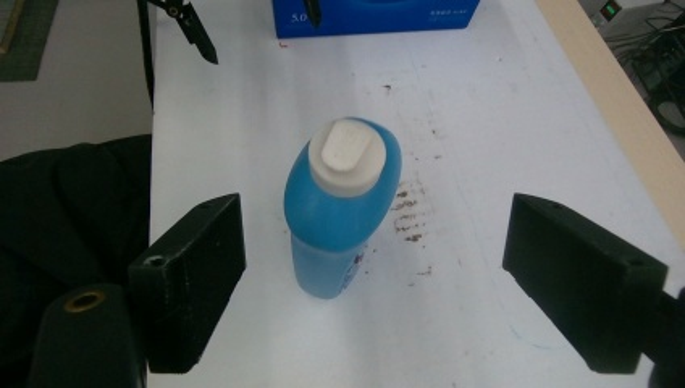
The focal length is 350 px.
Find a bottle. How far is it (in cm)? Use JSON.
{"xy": [343, 180], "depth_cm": 14.2}
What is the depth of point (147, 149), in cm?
46.1
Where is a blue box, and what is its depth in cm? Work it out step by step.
Pixel: (351, 16)
Opposite edges: (275, 19), (469, 19)
Size in the image = 469 - 275 = 194 px
Actual size: about 23.8 cm
Depth = focal length * actual size / size in the image = 350 * 23.8 / 194 = 42.9 cm
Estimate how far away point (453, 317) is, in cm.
30.4
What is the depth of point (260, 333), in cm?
28.7
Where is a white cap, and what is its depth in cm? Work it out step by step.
Pixel: (346, 146)
Opposite edges: (347, 118), (347, 196)
Size in the image = 196 - 118 = 78 px
Actual size: about 3.2 cm
Depth = focal length * actual size / size in the image = 350 * 3.2 / 78 = 14.4 cm
